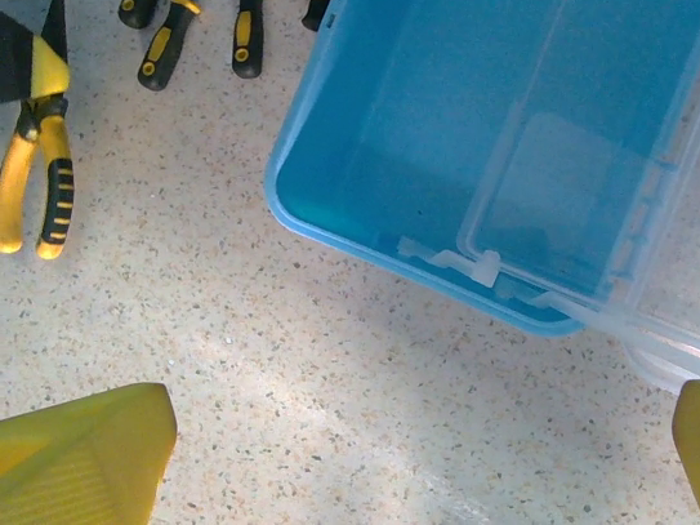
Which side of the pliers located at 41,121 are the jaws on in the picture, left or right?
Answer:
right
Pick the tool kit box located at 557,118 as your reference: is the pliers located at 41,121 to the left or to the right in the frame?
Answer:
left
